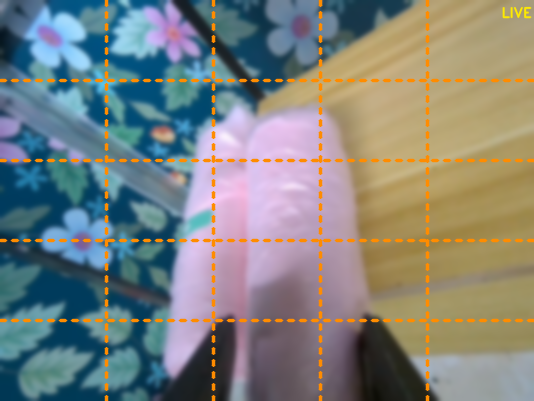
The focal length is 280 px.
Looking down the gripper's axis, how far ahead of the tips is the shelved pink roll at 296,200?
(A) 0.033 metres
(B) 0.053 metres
A

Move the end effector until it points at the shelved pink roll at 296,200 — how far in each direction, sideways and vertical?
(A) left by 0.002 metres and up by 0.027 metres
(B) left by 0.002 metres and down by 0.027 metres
A

